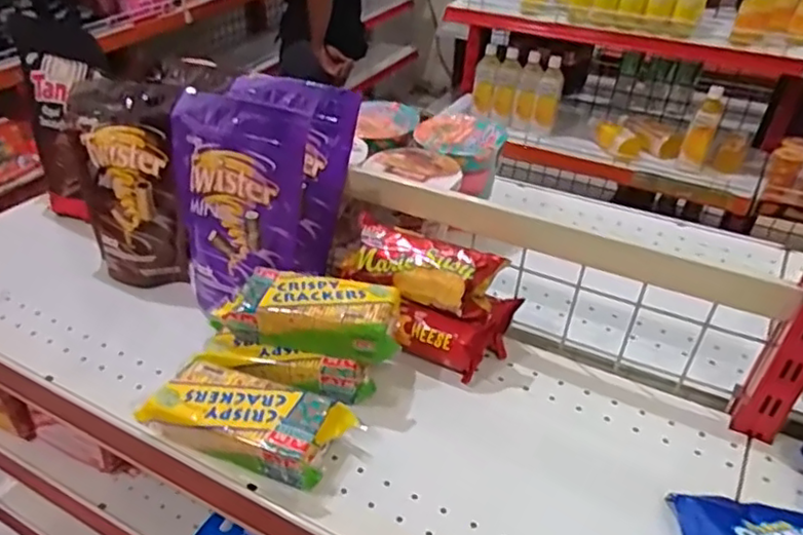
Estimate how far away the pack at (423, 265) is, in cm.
61.5
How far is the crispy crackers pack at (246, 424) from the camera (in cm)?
54.0
